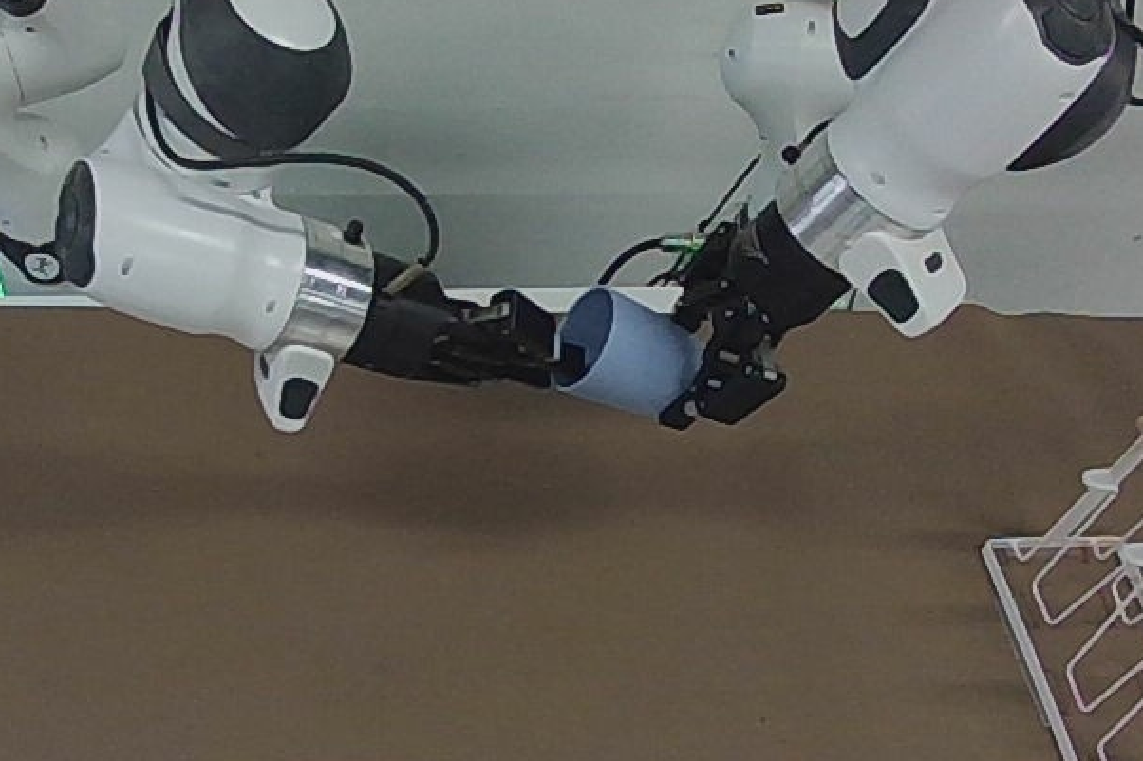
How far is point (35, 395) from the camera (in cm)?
116.6
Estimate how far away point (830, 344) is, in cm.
121.3
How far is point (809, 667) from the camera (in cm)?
99.5
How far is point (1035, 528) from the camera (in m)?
1.07
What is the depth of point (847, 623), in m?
1.02
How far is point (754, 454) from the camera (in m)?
1.14
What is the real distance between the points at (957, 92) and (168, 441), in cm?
75.0
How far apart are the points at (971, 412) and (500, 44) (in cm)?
88.7
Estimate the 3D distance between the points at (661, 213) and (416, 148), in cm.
42.8
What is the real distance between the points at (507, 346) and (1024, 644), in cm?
56.1
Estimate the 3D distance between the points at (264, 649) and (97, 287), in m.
0.42
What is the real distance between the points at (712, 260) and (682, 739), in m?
0.39
